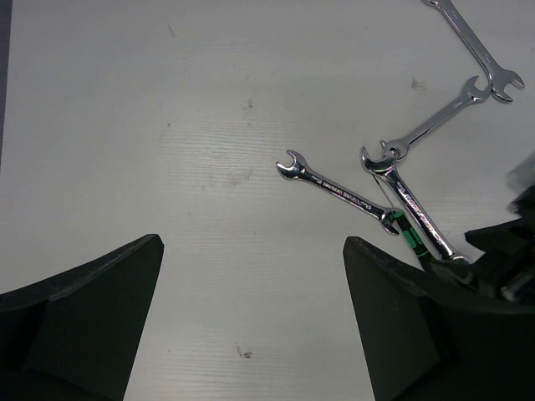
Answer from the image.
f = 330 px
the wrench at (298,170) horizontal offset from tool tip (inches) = 1.7 right
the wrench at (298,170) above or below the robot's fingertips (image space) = above
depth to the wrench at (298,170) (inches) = 14.2
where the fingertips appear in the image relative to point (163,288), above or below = above
